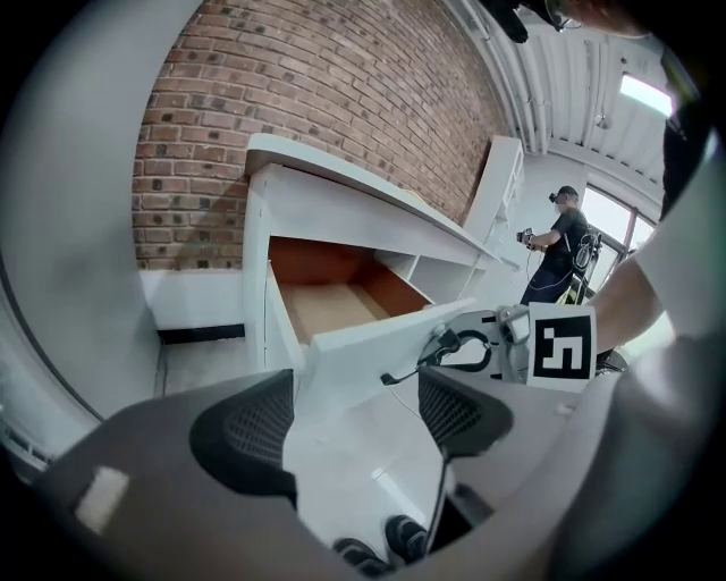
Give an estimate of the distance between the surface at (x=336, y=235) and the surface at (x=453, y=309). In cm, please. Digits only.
18.5

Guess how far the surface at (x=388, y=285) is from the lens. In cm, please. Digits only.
42.7

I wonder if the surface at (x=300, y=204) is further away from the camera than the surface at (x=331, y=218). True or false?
False.

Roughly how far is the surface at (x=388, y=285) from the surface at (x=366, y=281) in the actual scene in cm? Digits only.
7.8

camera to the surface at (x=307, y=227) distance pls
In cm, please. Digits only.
20.6

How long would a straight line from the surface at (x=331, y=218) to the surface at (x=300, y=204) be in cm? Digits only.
4.7

